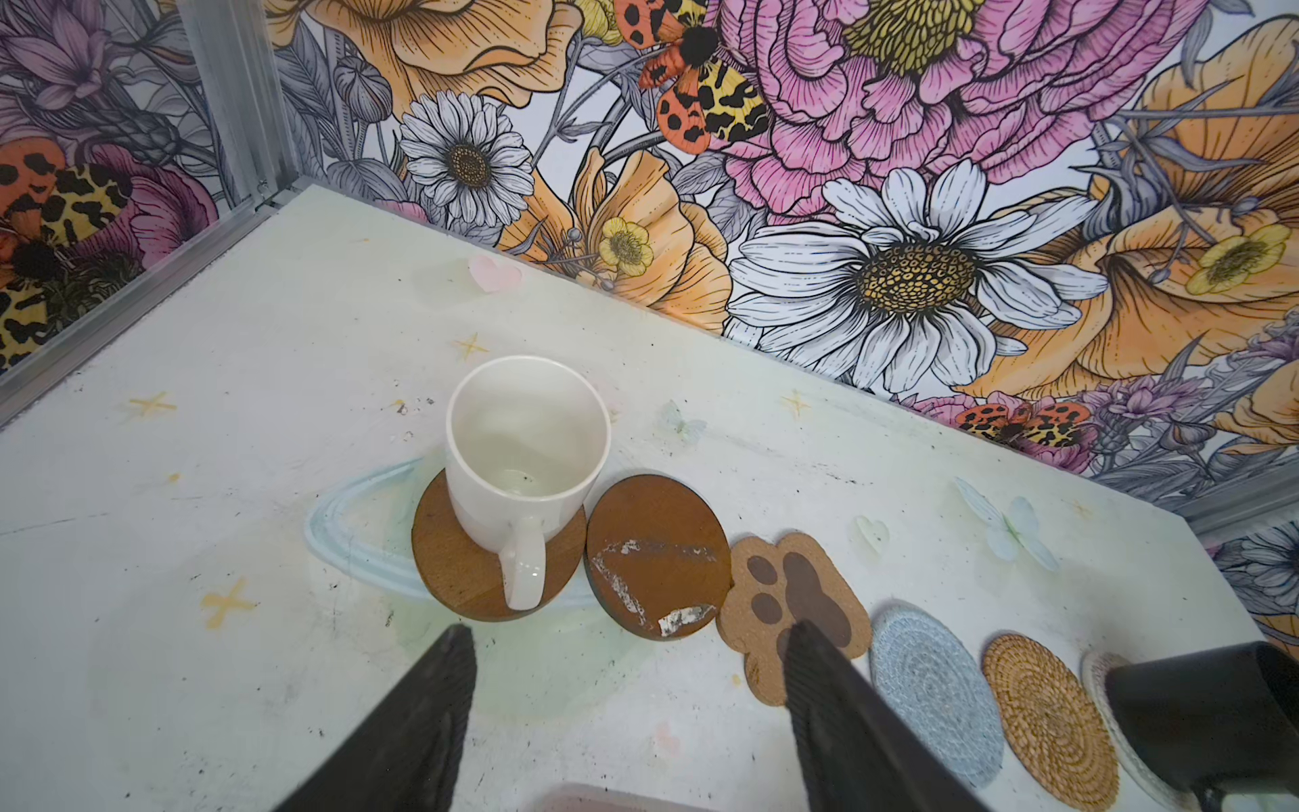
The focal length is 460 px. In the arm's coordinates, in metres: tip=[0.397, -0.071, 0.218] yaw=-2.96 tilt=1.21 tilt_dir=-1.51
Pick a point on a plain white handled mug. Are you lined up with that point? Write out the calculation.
Plain white handled mug: at (507, 424)
Going straight down, the gripper lands at: (504, 761)
Error right in the picture ≈ -0.032 m
Error up in the picture ≈ 0.145 m
Picture right, in the arm's axes = (cos(yaw), sin(yaw)) = (cos(-2.96), sin(-2.96)) = (-0.984, -0.181)
Picture up, in the arm's axes = (-sin(yaw), cos(yaw)) = (0.181, -0.984)
Move = error right × picture right + error up × picture up = -0.032 × (-0.984, -0.181) + 0.145 × (0.181, -0.984) = (0.058, -0.137) m
Target = tip + move = (0.397, -0.071) + (0.058, -0.137) = (0.455, -0.208) m
Distance to move = √(0.058² + (-0.137)²) = 0.149 m
Lined up (within 0.02 m)? 0.149 ≥ 0.02, so no
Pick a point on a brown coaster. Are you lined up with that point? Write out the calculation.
Brown coaster: at (656, 536)
Going straight down, the gripper lands at: (504, 761)
Error right in the picture ≈ 0.084 m
Error up in the picture ≈ 0.121 m
Picture right, in the arm's axes = (cos(yaw), sin(yaw)) = (cos(-2.96), sin(-2.96)) = (-0.984, -0.181)
Picture up, in the arm's axes = (-sin(yaw), cos(yaw)) = (0.181, -0.984)
Move = error right × picture right + error up × picture up = 0.084 × (-0.984, -0.181) + 0.121 × (0.181, -0.984) = (-0.061, -0.134) m
Target = tip + move = (0.397, -0.071) + (-0.061, -0.134) = (0.336, -0.205) m
Distance to move = √((-0.061)² + (-0.134)²) = 0.147 m
Lined up (within 0.02 m)? 0.147 ≥ 0.02, so no
